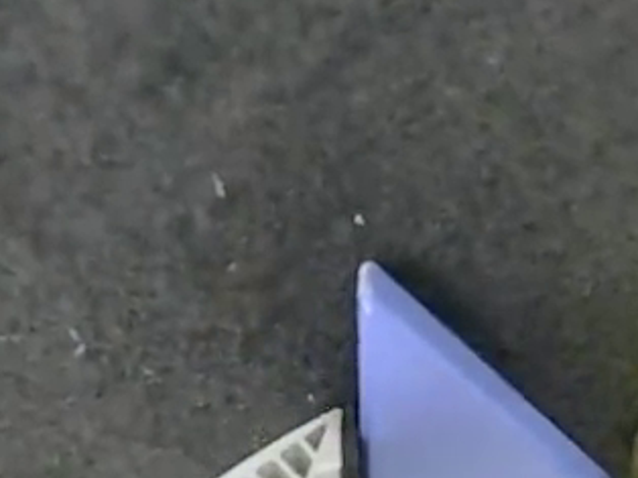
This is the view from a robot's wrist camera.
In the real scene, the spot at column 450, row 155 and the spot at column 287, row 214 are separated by 21mm, point to point.
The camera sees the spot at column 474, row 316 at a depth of 116mm.
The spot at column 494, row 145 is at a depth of 105mm.
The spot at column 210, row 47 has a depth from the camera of 106mm.
